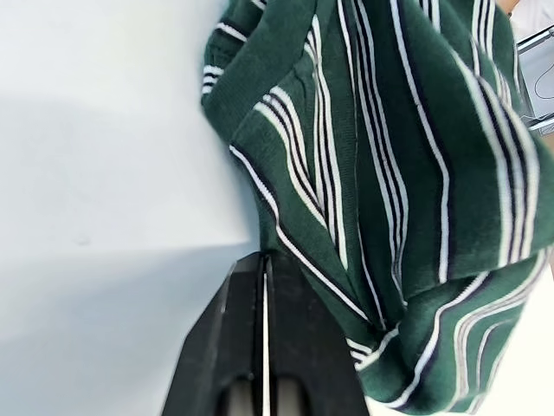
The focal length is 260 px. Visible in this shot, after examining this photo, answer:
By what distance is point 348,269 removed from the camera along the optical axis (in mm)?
114

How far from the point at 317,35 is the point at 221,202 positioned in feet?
0.253

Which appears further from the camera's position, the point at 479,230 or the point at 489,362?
the point at 489,362

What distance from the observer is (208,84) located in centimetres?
9.4

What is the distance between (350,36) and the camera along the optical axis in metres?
0.114

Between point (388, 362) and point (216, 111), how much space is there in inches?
4.71

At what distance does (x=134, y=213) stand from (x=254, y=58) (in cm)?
6.7

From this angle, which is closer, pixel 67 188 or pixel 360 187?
pixel 67 188

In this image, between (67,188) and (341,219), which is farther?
(341,219)

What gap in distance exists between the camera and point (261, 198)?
0.095 metres

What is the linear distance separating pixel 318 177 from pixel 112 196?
2.95 inches

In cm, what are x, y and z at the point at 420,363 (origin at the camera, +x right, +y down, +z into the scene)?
(5.7, 5.2, 10.1)

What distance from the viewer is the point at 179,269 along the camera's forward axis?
3.55 inches

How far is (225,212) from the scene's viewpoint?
0.101 m

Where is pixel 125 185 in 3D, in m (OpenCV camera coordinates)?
(-0.047, -0.014, 0.084)

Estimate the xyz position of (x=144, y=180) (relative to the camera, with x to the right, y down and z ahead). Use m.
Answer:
(-0.043, -0.016, 0.087)

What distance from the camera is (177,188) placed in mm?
92

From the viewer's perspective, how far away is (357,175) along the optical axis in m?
0.120

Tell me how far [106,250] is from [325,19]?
121 mm

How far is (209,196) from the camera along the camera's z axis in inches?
3.85

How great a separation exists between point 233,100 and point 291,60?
0.029 meters
